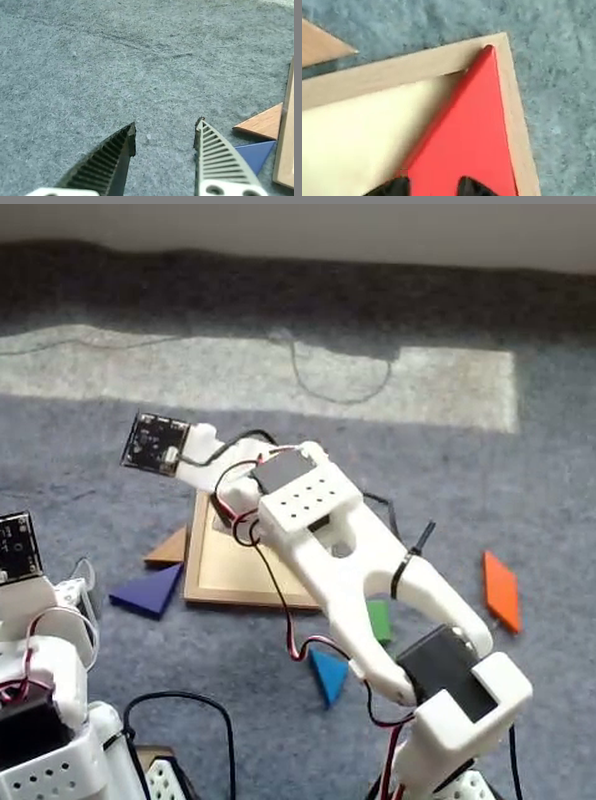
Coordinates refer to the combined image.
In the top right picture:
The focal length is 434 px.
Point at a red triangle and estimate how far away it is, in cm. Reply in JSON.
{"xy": [467, 138], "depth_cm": 15.8}
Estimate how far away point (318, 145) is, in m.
0.156
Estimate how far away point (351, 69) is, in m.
0.150
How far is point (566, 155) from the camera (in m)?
0.185
